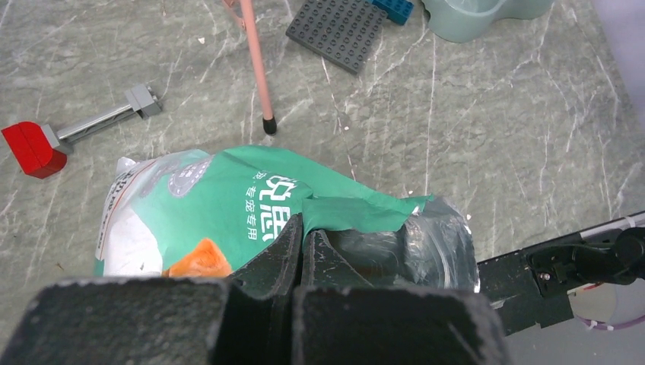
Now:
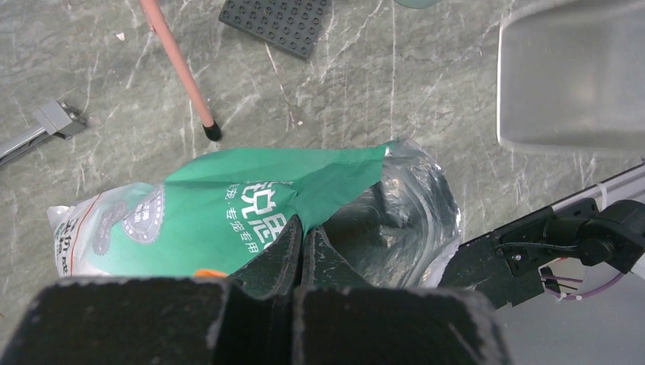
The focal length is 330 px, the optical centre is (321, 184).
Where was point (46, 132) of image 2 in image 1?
[131, 109]
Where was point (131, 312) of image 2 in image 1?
on the gripper
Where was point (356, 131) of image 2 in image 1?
[396, 141]
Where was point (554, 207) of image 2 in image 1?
[582, 234]
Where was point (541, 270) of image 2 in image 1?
[571, 295]
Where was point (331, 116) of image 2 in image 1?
[374, 125]
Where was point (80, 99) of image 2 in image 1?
[160, 87]
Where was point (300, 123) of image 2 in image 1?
[346, 128]
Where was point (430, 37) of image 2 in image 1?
[466, 67]
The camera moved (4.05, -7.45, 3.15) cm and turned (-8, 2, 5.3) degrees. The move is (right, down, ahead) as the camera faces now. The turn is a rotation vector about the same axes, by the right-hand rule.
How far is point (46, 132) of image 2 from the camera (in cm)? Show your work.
Same point in image 1: (131, 109)
Lens distortion: small
With the camera's turn undone = (131, 109) rotated by (8, -2, -5.3) degrees = (99, 76)
Disparity in y = 76 - 132 = -56 px
Pixels from centre = 76 - 184 = -108 px
Depth = (focal length · move down - pixels from centre · move ahead) / disparity = (330 · (-7.45) - (-108) · 3.15) / (-56) = (-2458.5 - (-340.2)) / (-56) = -2118.3 / (-56) = 37.8 cm
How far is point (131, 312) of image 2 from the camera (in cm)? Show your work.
Same point in image 1: it moves with the camera, so can't triangulate
Depth by eye ≈ 3.2 cm
